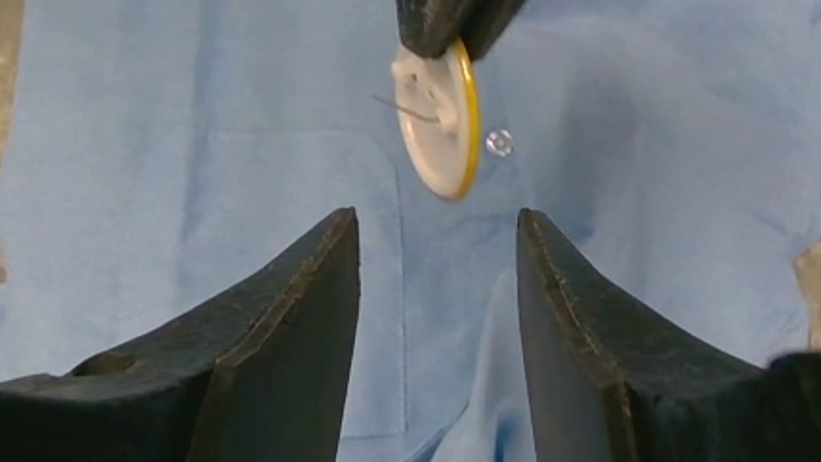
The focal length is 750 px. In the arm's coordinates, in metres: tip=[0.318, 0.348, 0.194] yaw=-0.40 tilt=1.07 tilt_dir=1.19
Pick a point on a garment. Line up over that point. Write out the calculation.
Garment: at (695, 107)
Spot straight below the gripper: (466, 253)
Error right in the picture ~ 0.090 m
Error up in the picture ~ 0.054 m
Picture right, in the arm's axes = (cos(yaw), sin(yaw)) = (cos(-0.40), sin(-0.40)) = (0.921, -0.389)
Picture up, in the arm's axes = (-sin(yaw), cos(yaw)) = (0.389, 0.921)
Move = error right * picture right + error up * picture up = 0.090 * (0.921, -0.389) + 0.054 * (0.389, 0.921) = (0.104, 0.015) m
Goal = tip + move = (0.318, 0.348) + (0.104, 0.015) = (0.422, 0.363) m
Length of the move = sqrt(0.104**2 + 0.015**2) = 0.105 m
Already lined up (within 0.02 m)? 0.105 >= 0.02, so no
